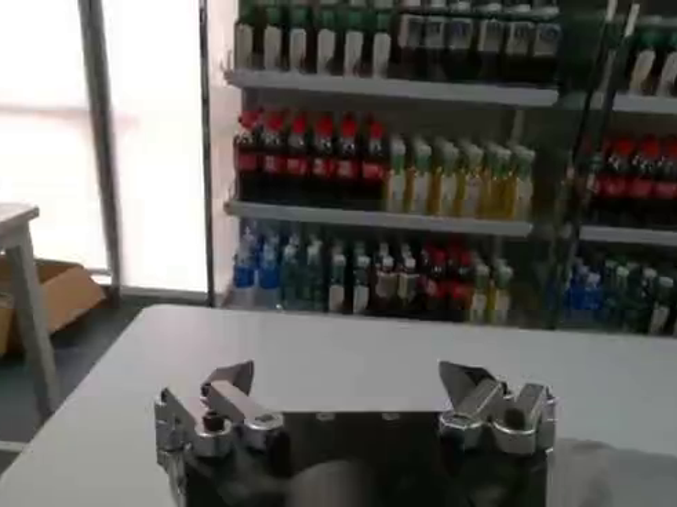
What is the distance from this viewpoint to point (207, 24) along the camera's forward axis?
1.068m

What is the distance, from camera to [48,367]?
3.539ft

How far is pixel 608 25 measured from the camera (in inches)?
41.10

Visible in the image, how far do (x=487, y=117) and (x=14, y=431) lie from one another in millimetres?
1853

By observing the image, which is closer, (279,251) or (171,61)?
(279,251)

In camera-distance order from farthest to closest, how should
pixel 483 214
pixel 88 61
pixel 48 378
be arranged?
pixel 88 61
pixel 483 214
pixel 48 378

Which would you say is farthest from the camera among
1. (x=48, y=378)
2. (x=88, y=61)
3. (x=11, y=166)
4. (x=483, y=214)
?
(x=11, y=166)

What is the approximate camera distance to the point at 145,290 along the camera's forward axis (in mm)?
2109

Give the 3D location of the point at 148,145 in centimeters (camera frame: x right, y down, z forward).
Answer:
(-80.5, -45.7, 189.4)

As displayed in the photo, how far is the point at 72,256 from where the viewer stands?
2.075 metres

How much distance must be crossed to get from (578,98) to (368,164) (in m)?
0.543

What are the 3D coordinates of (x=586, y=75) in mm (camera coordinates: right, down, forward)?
(593, -427, 1108)

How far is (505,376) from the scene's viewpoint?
49.8 cm

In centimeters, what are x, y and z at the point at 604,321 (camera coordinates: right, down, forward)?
(82.5, 21.3, 143.1)

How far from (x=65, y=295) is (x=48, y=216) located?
1.549 feet

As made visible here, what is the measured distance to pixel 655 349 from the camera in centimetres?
57.8

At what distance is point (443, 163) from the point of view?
1.295 m

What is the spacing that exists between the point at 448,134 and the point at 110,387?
140.6cm

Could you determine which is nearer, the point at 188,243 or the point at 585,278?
the point at 585,278

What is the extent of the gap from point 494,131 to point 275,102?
0.762 metres

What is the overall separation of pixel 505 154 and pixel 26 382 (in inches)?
69.91

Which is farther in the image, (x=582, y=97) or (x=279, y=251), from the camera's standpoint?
(x=279, y=251)

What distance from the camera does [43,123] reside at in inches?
74.30
